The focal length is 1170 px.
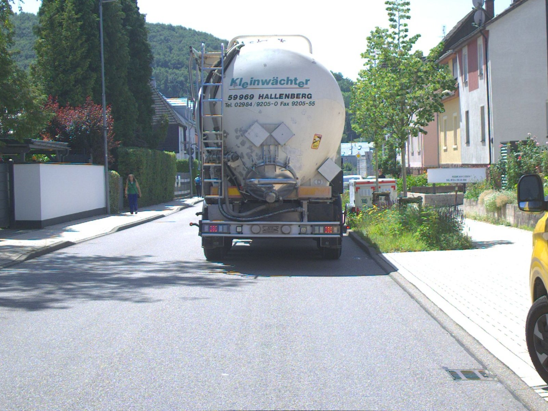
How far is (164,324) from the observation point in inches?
481

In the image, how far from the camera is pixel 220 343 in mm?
10710

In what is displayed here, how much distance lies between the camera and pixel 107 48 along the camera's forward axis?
5590 cm

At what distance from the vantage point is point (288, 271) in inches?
742

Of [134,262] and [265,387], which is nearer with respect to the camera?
[265,387]

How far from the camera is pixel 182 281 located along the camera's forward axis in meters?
17.1

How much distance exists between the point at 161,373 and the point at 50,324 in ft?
11.2

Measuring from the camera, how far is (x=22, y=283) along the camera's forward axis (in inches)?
674

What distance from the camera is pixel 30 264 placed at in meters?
21.0

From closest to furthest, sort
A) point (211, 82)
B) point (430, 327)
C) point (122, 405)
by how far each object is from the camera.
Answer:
point (122, 405) < point (430, 327) < point (211, 82)

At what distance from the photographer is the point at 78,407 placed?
307 inches

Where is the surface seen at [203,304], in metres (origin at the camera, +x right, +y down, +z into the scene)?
(-0.84, 1.18, 14.10)

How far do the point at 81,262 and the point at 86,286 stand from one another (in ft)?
15.6

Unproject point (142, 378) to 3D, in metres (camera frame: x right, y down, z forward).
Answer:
(-1.00, 1.31, 8.96)

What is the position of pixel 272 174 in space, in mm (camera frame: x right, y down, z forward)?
(-25, -496, 18792)

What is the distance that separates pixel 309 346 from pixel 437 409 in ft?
9.94

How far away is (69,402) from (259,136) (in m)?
11.1

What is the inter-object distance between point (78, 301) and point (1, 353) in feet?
13.8

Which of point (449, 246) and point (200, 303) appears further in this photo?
point (449, 246)

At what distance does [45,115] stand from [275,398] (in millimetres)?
27104

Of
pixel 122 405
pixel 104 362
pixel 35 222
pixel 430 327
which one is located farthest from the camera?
pixel 35 222

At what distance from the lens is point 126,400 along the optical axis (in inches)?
320
